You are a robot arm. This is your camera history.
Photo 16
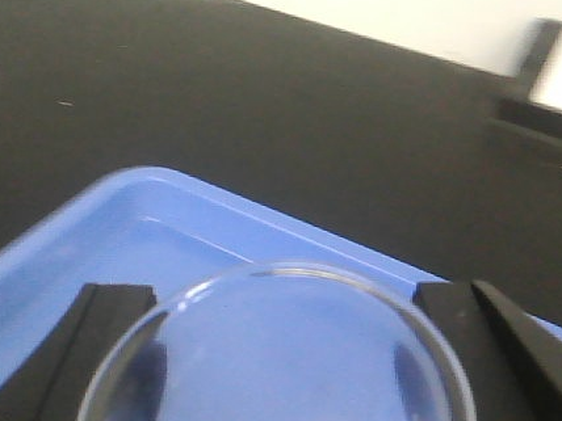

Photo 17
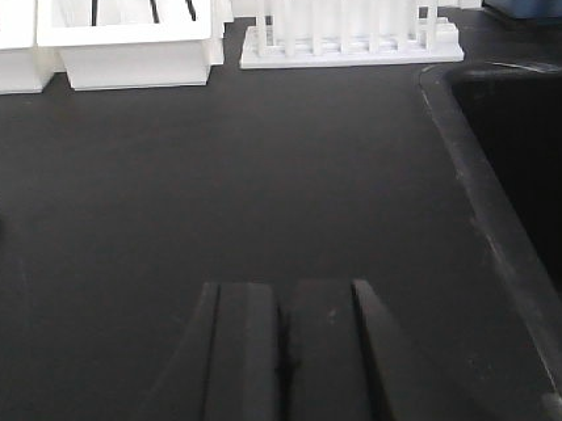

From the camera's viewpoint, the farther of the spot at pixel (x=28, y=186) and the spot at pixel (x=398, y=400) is the spot at pixel (x=28, y=186).
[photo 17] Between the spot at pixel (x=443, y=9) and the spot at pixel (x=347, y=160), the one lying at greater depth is the spot at pixel (x=443, y=9).
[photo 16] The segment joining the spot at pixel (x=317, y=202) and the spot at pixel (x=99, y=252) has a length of 16.0 centimeters.
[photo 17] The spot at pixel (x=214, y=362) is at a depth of 9.2 centimeters.
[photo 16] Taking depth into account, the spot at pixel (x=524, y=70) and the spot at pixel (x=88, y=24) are 45.4 centimeters apart.
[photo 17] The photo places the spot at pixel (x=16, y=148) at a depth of 52.8 centimeters.
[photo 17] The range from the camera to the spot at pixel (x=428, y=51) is 63.3 centimeters.
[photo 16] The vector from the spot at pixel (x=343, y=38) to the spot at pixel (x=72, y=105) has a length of 30.5 centimeters.
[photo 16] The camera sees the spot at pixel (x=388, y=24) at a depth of 69.8 centimeters.
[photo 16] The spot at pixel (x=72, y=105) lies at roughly 56.9 centimeters from the camera.
